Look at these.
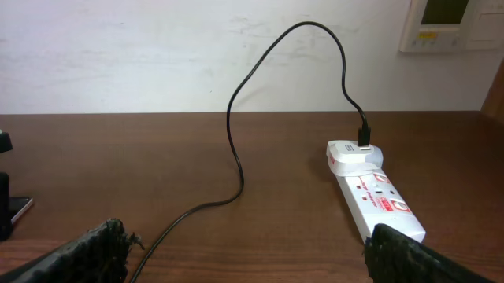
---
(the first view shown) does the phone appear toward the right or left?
Left
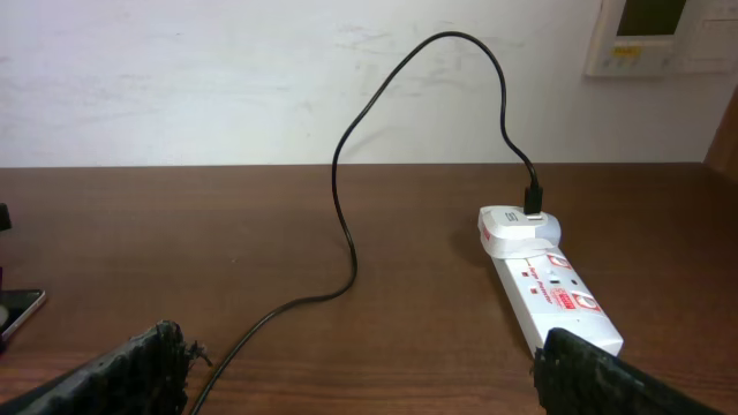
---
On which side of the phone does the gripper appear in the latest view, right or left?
Right
